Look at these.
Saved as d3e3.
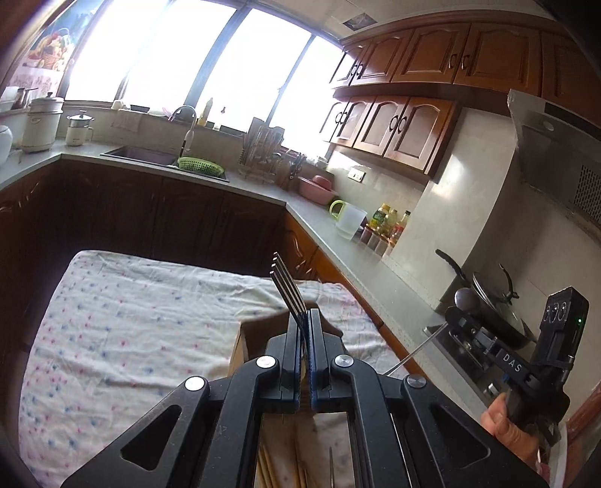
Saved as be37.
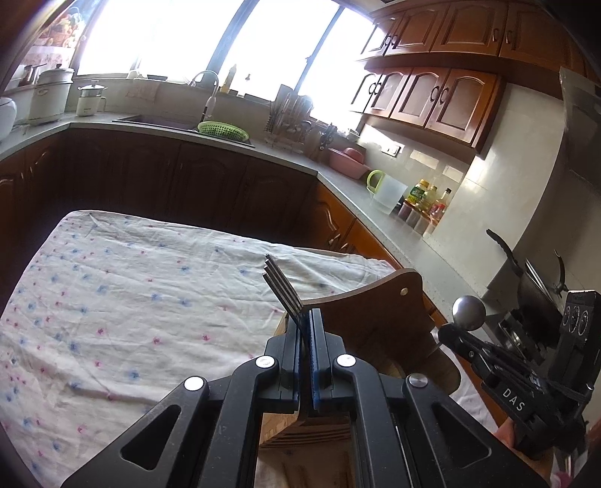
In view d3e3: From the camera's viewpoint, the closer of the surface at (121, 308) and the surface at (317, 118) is the surface at (121, 308).
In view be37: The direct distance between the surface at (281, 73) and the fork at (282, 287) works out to 2.1 metres.
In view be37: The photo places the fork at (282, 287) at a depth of 0.1 metres.
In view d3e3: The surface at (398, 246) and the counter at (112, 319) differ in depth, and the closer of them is the counter at (112, 319).
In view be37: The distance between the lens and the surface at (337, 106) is 1.9 metres.
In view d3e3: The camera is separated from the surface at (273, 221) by 1.5 metres.
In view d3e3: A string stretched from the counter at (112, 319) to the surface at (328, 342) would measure 0.4 metres.
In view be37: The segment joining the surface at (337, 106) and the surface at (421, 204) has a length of 1.3 metres.
